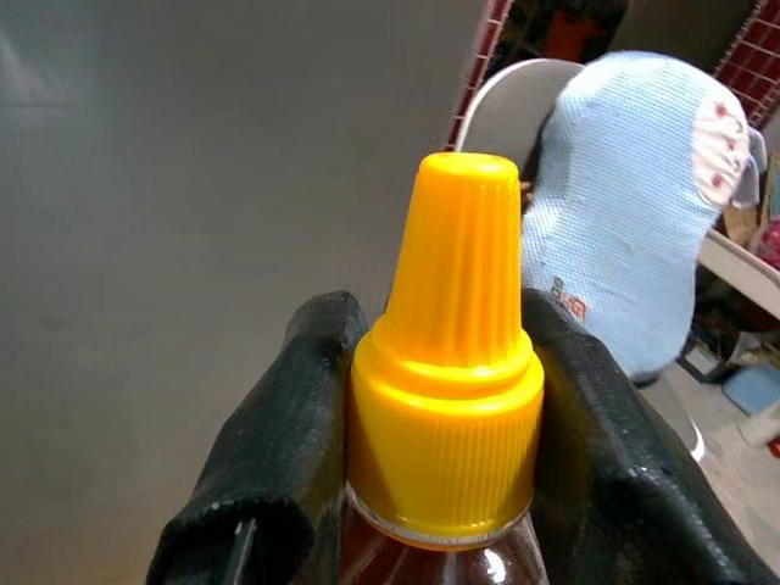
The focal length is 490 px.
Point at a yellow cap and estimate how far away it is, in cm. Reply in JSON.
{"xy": [449, 366], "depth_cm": 6.5}
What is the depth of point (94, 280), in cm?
24.5
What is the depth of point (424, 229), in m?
0.064
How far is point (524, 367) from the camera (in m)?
0.068
